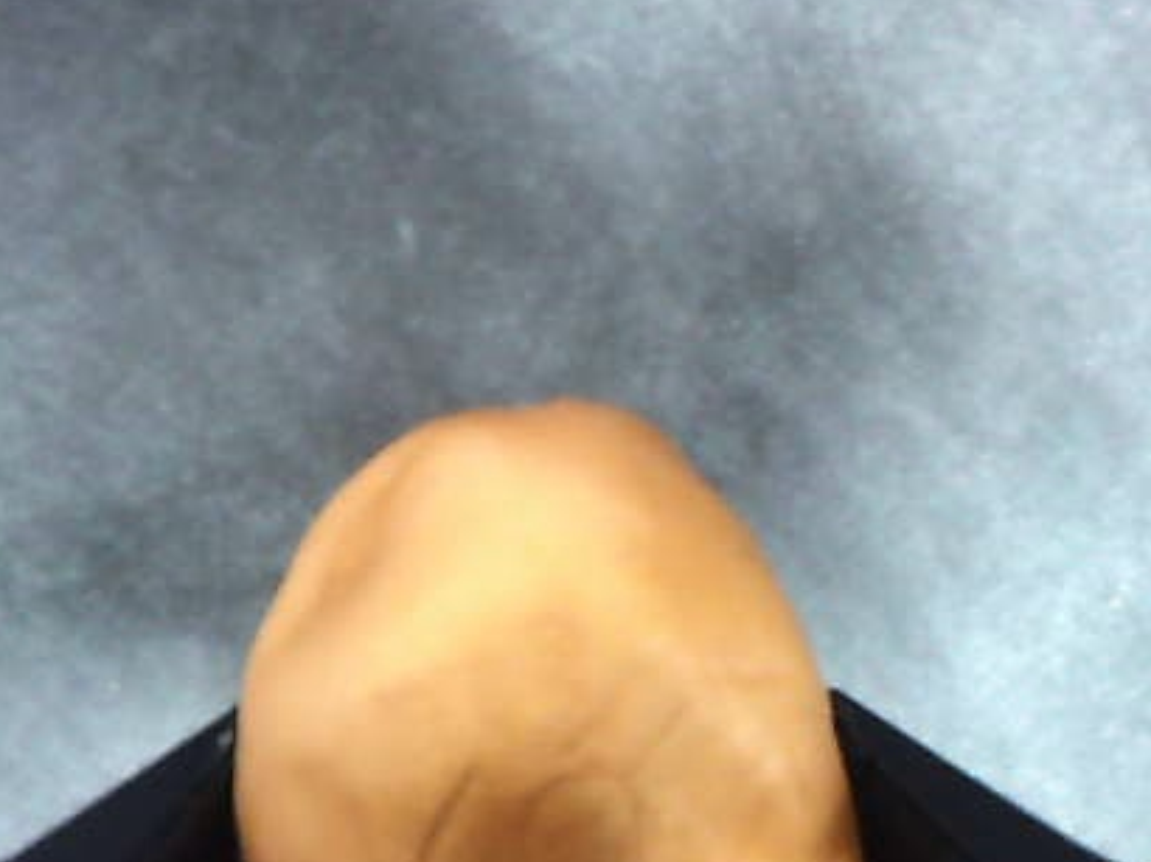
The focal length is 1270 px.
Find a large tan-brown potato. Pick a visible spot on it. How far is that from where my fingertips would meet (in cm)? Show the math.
Where the fingertips would meet: pixel (545, 736), depth ≈ 13.3 cm
Large tan-brown potato: pixel (546, 821), depth ≈ 9.6 cm
Forward = object depth − fingertip depth = 9.6 − 13.3 = -3.7 cm
Right of the fingertips ≈ 0.0 cm
Down from the fingertips ≈ -0.1 cm
Straight-line distance = √(forward² + right² + down²) = √((-3.7)² + 0.0² + (-0.1)²) = 3.7 cm
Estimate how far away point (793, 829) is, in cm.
9.8
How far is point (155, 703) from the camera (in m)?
0.15
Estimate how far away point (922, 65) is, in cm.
14.3
